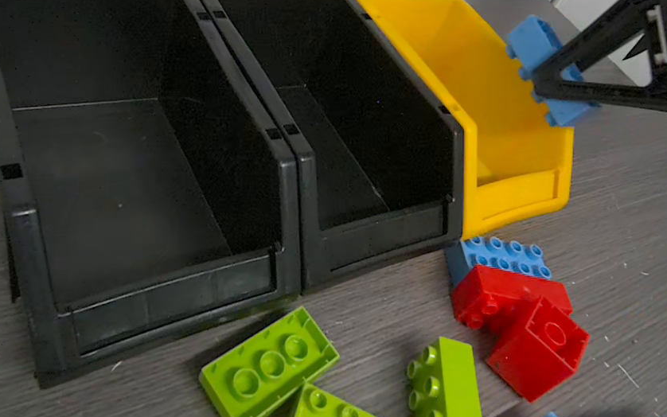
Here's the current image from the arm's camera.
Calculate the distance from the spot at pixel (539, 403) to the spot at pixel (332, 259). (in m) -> 0.155 m.
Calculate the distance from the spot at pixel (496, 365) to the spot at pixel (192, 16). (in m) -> 0.256 m.
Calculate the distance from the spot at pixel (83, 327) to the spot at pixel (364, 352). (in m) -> 0.152 m.
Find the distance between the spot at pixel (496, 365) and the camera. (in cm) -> 32.0 cm.
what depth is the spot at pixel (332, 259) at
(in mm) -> 277 mm.
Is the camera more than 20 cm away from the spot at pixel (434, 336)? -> Yes.
